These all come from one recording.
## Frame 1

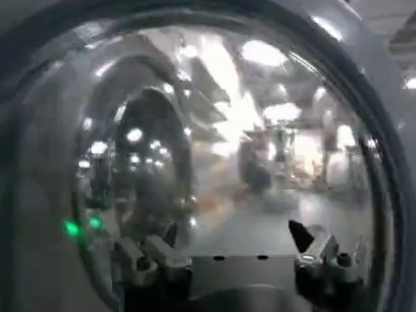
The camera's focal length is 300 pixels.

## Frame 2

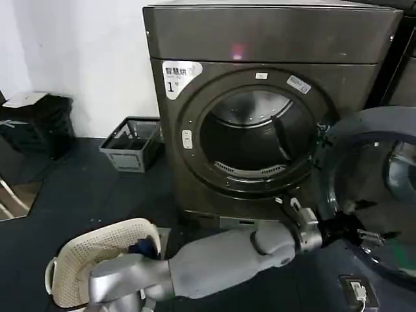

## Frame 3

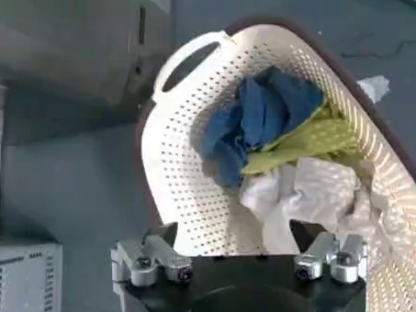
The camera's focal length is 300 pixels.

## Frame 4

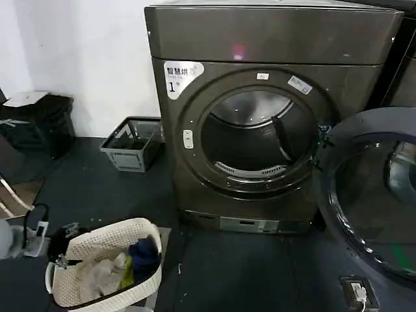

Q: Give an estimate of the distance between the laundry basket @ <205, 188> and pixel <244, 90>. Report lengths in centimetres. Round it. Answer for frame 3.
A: 18 cm.
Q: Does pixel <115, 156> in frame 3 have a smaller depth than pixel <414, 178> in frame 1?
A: No.
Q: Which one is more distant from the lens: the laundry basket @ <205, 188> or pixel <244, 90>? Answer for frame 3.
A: The laundry basket @ <205, 188>.
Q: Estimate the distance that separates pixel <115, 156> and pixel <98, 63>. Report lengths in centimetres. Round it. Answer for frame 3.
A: 26 cm.
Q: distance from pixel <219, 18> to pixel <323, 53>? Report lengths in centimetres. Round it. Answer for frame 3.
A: 39 cm.
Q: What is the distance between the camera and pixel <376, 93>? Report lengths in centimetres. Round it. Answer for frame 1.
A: 25 cm.
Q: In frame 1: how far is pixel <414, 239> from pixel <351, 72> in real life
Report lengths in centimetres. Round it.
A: 16 cm.
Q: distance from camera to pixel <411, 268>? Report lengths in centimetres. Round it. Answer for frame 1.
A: 26 cm.
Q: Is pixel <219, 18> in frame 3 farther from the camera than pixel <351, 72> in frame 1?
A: Yes.
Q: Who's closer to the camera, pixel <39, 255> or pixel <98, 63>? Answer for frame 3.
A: Pixel <98, 63>.
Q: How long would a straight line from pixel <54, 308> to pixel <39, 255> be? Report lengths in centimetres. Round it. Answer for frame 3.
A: 14 cm.
